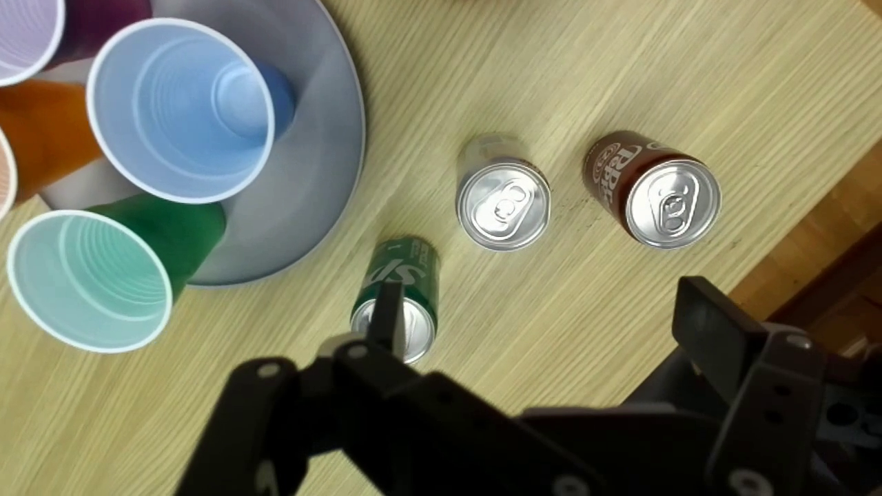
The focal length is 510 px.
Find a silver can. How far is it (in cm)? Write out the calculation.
Location: (504, 191)
Opposite edges: (457, 192), (550, 192)
Size in pixels = 550 − 457 = 93 px
Physical size ≈ 5.3 cm
Depth = focal length × physical size ÷ size in pixels = 510 × 5.3 ÷ 93 = 29.1 cm
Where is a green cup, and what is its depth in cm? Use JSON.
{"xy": [105, 260], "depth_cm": 33.8}
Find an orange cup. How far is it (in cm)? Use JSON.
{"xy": [53, 147], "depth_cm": 30.9}
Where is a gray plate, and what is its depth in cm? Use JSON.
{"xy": [286, 211], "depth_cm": 40.3}
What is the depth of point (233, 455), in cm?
8.5
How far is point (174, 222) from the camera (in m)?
0.33
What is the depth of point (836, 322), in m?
1.05
